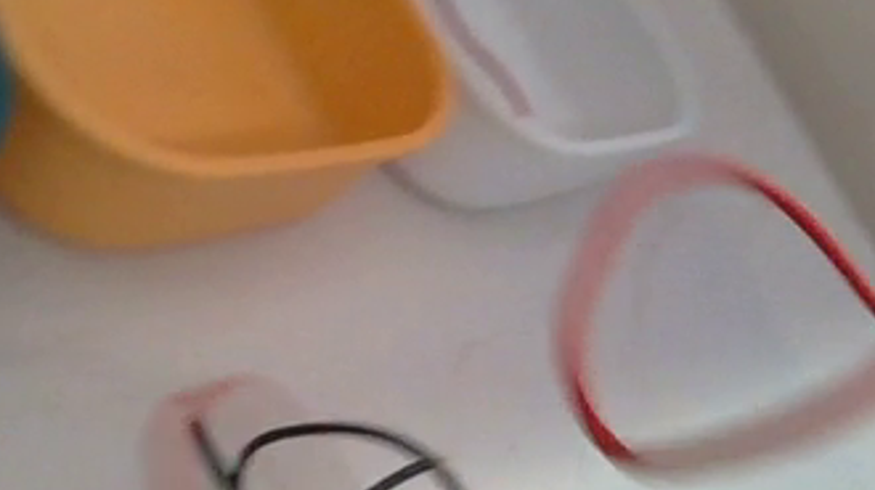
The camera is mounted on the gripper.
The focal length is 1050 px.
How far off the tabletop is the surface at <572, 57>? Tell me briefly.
Its height is 0.8in.
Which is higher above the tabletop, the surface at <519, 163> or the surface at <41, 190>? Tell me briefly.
The surface at <519, 163> is higher.
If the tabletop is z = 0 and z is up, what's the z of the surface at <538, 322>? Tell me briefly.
It's 0.0in up.
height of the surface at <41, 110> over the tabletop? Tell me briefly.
It's 2.3in up.
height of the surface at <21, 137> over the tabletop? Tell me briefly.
It's 1.6in up.
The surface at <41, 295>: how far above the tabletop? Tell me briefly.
It's 0.0in up.
